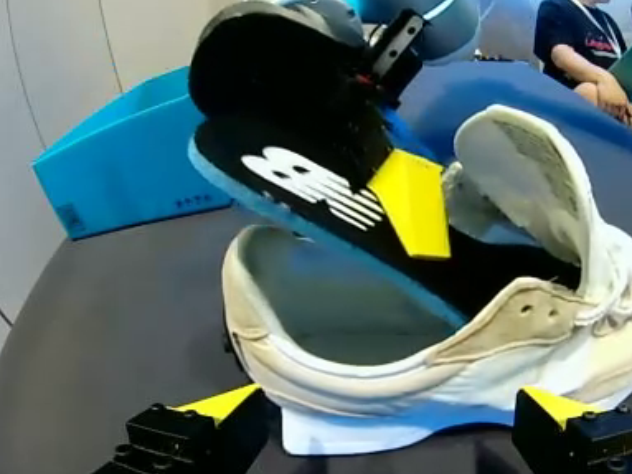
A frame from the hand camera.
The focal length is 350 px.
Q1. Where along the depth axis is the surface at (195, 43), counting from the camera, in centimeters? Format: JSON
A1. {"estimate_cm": 217.0}

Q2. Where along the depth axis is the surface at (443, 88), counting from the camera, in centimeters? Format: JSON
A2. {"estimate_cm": 63.7}

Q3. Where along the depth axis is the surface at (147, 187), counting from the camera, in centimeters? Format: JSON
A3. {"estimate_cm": 39.2}

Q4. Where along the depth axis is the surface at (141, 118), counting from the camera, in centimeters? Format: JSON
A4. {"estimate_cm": 33.3}

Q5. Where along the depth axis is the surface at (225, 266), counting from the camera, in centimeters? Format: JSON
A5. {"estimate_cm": 13.8}

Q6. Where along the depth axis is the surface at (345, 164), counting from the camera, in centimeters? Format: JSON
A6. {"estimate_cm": 14.6}

